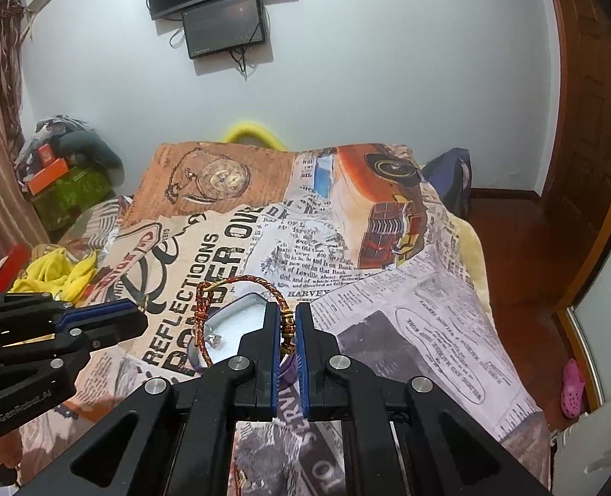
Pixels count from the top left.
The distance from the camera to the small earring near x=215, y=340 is 22.6 centimeters.
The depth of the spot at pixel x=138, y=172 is 141.7 centimeters.
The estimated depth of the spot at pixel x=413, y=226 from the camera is 41.7 centimeters.
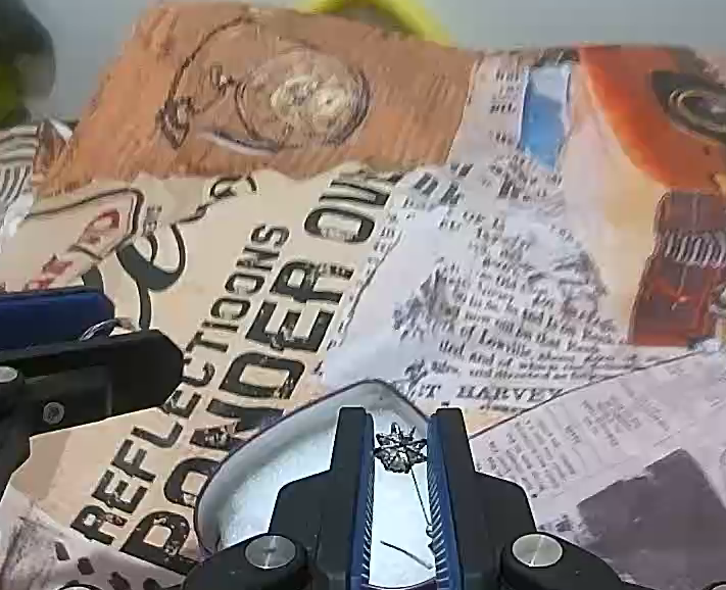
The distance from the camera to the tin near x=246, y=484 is 22.7 centimeters.
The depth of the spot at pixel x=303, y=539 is 8.5 centimeters.
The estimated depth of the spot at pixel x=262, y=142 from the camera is 55.3 centimeters.
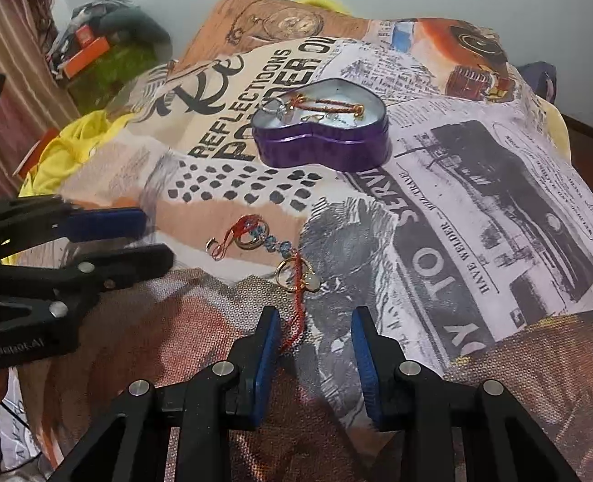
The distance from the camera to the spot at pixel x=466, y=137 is 18.5 centimeters.
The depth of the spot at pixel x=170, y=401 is 6.7 centimeters.
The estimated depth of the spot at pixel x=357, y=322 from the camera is 10.4 centimeters.
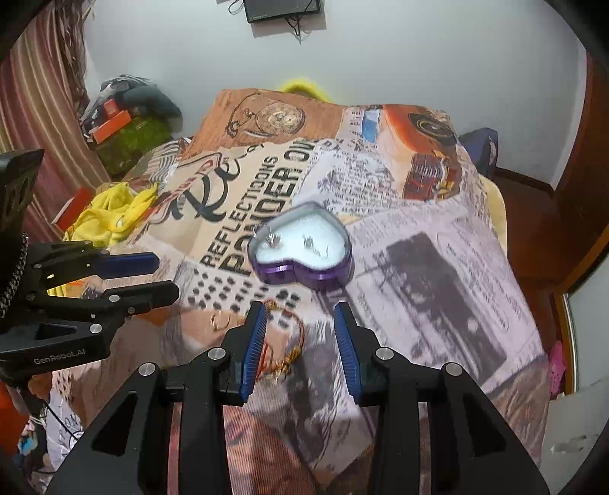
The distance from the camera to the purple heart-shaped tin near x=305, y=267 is 20.2 centimeters.
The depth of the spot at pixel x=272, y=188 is 32.8 centimeters.
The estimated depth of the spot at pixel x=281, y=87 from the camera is 115.3 centimeters.
